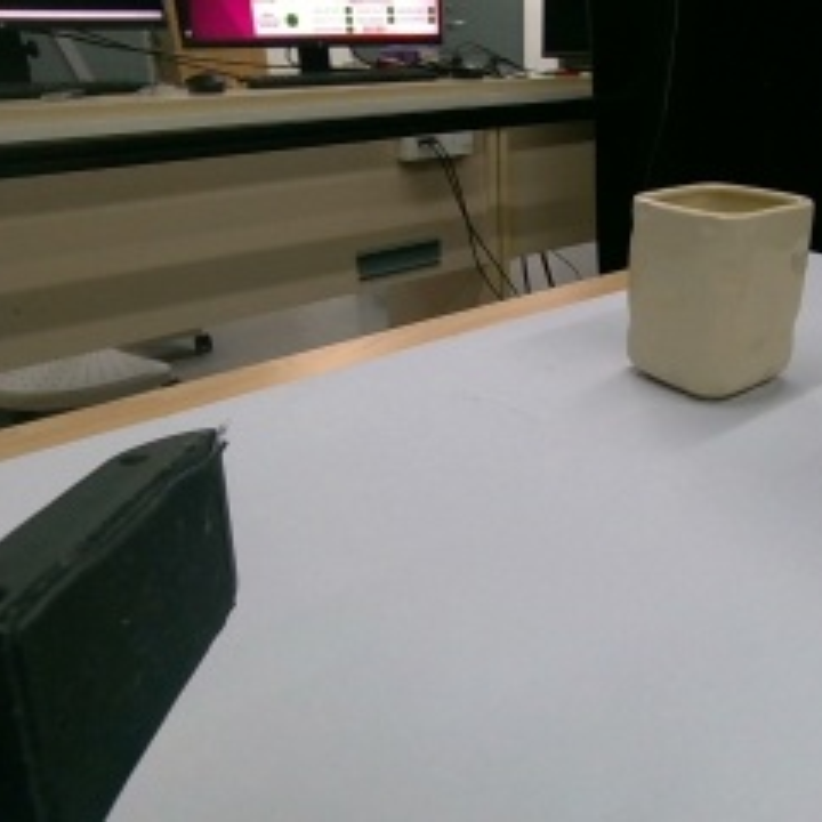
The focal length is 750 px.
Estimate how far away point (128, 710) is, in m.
0.069
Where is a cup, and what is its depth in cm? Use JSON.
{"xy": [720, 285], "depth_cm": 39.8}
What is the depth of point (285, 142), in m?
1.136
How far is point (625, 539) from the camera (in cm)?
31.4
